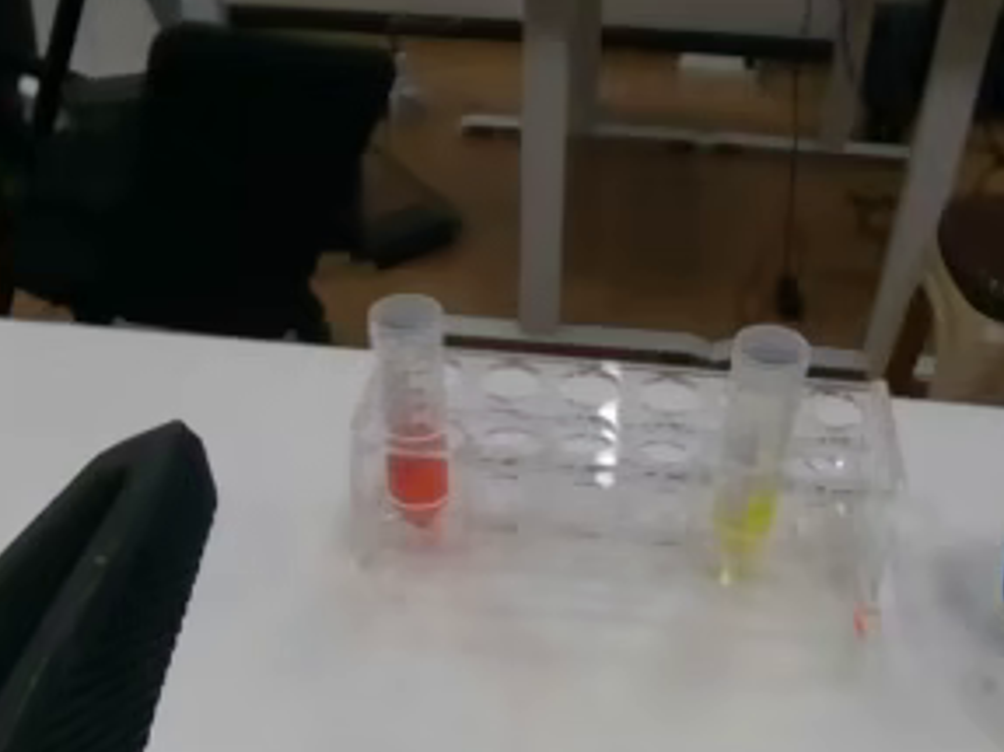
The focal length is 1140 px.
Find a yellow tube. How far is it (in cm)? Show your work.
Location: (753, 452)
Edges: (732, 583), (775, 324)
Size in pixels = sqrt((775 - 732)^2 + (583 - 324)^2) = 263 px
Real size: about 12.0 cm
Distance from the camera = focal length * real size / size in pixels = 1140 * 12.0 / 263 = 52.0 cm
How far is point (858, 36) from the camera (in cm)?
250.4
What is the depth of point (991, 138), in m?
2.841
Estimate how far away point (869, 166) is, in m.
2.646
